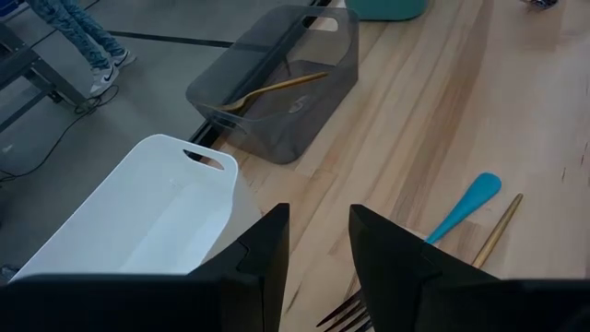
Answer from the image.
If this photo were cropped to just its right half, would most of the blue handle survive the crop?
yes
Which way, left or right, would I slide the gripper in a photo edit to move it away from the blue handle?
left
